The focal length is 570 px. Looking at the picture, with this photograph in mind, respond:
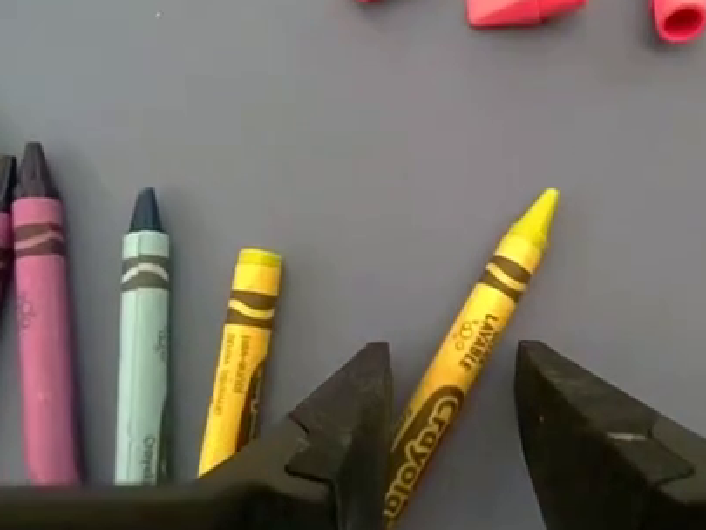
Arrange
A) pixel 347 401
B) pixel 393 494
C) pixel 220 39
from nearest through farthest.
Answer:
pixel 347 401, pixel 393 494, pixel 220 39

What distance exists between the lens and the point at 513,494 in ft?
0.339

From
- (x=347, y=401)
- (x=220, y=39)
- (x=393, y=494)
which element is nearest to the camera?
(x=347, y=401)

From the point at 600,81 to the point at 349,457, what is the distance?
9.7 centimetres

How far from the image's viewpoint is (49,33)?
0.131 m

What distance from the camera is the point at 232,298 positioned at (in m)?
0.109

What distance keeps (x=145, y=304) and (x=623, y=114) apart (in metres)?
0.104

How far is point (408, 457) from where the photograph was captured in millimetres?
101

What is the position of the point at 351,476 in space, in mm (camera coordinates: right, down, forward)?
(0, 25, 67)

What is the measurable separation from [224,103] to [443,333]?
67mm

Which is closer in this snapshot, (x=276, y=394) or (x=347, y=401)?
(x=347, y=401)

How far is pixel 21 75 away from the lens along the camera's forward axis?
13.0 centimetres

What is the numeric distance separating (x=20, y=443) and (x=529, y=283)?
4.09 inches

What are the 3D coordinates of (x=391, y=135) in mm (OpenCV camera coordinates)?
(8, -27, 120)

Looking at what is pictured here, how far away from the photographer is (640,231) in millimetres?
111

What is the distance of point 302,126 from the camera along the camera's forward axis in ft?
0.399

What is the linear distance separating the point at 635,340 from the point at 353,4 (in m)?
0.093

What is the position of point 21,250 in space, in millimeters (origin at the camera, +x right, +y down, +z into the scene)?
(-63, -3, 114)

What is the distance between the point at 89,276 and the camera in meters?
0.119

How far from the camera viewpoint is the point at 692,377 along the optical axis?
0.104 m

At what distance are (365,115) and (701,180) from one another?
2.82 inches

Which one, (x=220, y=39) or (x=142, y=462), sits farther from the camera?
(x=220, y=39)
